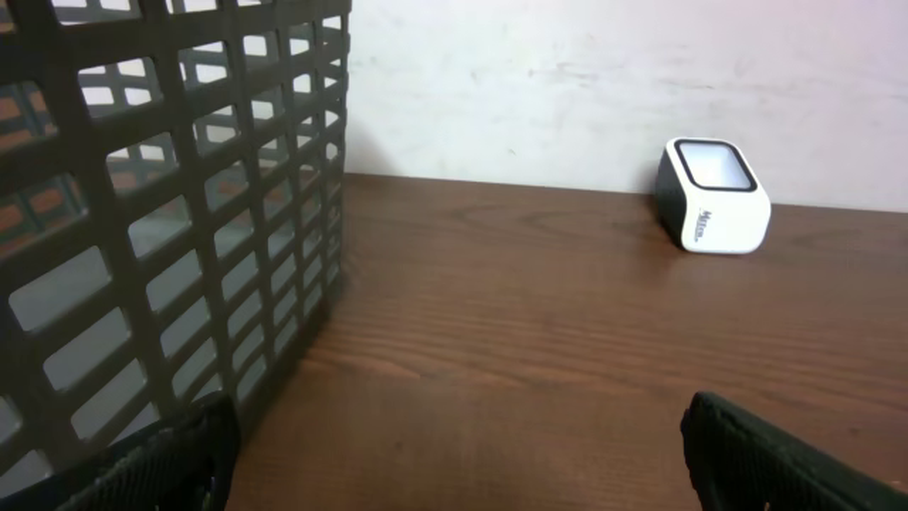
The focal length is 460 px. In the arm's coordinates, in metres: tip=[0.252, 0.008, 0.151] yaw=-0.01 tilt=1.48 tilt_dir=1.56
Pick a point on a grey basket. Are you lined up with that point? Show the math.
Grey basket: at (175, 97)
Where the gripper would land if it went straight down: below the picture
Gap right in the picture ≈ -0.095 m
Gap up in the picture ≈ 0.090 m
Picture right, in the arm's axes = (cos(yaw), sin(yaw)) = (cos(-0.01), sin(-0.01)) = (1.000, -0.010)
Picture up, in the arm's axes = (-sin(yaw), cos(yaw)) = (0.010, 1.000)
Move = gap right * picture right + gap up * picture up = -0.095 * (1.000, -0.010) + 0.090 * (0.010, 1.000) = (-0.094, 0.091) m
Goal = tip + move = (0.252, 0.008) + (-0.094, 0.091) = (0.158, 0.099) m
Length of the move = sqrt((-0.094)^2 + 0.091^2) = 0.131 m
Lined up (within 0.02 m)? 0.131 >= 0.02, so no
